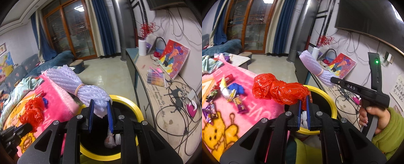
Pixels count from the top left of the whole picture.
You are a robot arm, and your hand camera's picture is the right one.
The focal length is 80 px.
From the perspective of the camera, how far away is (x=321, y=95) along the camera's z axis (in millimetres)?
430

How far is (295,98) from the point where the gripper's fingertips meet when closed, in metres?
0.019

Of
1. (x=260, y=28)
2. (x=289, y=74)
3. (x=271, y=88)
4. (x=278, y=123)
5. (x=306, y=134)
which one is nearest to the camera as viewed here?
(x=278, y=123)

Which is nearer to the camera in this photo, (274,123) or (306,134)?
(274,123)

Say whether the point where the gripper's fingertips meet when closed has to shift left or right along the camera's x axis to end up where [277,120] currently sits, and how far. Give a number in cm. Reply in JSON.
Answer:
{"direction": "left", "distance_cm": 2.5}

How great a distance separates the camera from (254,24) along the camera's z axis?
1522 millimetres

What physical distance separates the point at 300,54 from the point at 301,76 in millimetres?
392

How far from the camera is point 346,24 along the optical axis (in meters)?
0.660

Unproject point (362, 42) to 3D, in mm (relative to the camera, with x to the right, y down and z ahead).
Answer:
(646, -410, 587)

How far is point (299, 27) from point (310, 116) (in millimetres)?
1906

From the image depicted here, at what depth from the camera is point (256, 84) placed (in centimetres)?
13.8

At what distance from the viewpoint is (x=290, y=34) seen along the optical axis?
186.4 centimetres

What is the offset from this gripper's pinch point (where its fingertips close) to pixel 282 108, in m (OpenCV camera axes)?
(-0.069, 0.061, 0.113)

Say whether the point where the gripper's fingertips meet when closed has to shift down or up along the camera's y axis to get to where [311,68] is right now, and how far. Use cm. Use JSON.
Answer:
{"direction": "up", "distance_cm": 6.8}

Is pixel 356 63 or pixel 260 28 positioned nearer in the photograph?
pixel 356 63

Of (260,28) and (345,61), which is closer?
(345,61)

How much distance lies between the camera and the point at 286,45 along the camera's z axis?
2034 millimetres

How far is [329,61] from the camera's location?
3.540 feet

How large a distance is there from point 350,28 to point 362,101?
0.901 meters

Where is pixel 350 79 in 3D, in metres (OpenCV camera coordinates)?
(0.550, -0.006, 0.792)

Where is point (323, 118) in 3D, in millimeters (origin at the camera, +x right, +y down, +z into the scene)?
(20, 39, 70)

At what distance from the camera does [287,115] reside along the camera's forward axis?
2.91 inches

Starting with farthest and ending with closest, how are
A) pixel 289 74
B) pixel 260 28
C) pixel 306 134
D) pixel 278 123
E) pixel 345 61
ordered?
1. pixel 260 28
2. pixel 289 74
3. pixel 345 61
4. pixel 306 134
5. pixel 278 123

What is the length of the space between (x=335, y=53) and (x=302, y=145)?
1.108m

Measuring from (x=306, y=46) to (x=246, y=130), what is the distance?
204.7cm

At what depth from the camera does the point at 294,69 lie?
170.3cm

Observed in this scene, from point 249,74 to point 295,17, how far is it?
2.085 meters
